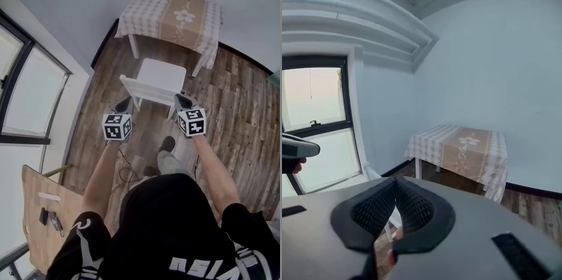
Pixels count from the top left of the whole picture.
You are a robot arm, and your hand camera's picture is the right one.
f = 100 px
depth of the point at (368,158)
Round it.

About 1.10 meters.

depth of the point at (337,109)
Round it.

About 0.93 meters.

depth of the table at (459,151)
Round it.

About 0.76 meters.

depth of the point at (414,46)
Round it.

About 1.22 meters.

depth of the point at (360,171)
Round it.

About 1.38 meters.

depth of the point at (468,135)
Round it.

About 0.98 meters.

